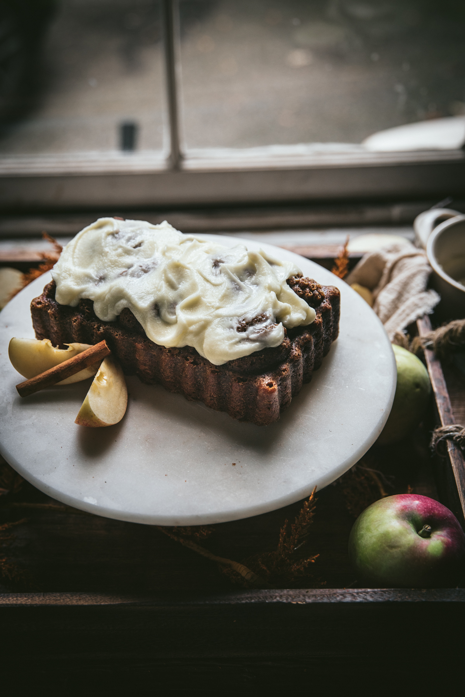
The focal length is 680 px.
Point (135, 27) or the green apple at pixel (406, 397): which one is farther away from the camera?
point (135, 27)
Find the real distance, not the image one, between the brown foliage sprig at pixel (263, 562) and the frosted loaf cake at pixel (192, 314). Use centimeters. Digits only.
17.7
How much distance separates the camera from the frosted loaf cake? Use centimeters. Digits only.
47.5
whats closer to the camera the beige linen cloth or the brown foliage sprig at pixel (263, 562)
brown foliage sprig
